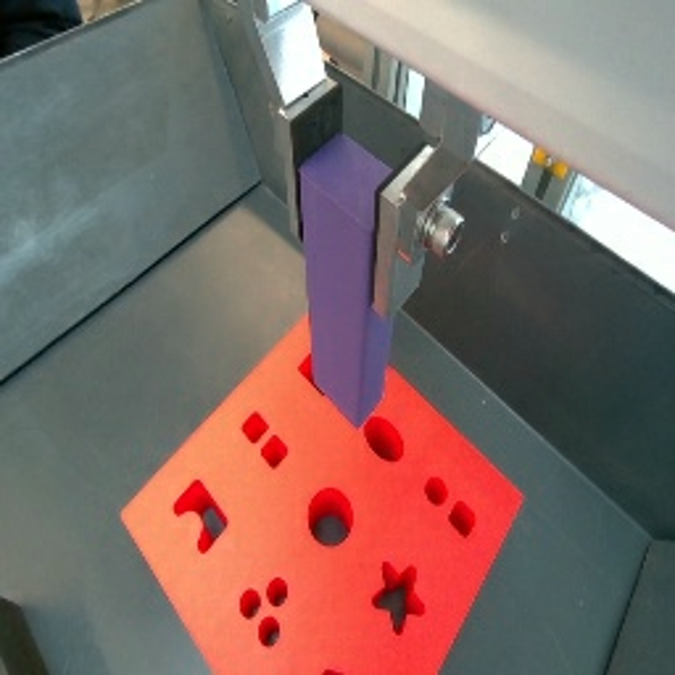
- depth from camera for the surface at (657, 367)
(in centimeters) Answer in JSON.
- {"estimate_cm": 31.7}
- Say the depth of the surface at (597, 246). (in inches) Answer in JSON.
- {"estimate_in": 12.6}
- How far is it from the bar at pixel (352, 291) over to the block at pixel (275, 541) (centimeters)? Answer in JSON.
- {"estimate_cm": 21.7}
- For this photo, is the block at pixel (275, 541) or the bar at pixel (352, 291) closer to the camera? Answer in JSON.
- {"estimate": "bar"}
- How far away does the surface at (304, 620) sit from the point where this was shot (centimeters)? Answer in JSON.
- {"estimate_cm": 28.6}
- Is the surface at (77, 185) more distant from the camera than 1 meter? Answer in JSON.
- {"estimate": false}
